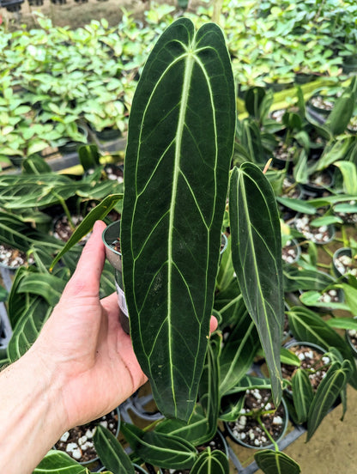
Would you mind estimating how wide the nursery pot @ (117, 264) is?
I'd estimate 10.6 cm.
How far back from the lens is the nursery pot @ (117, 264)?
Roughly 51.9 cm from the viewpoint.
What's the 3D distance the nursery pot @ (117, 264) to the anthurium plant @ (192, 215)?
Best guess: 12.1 cm.
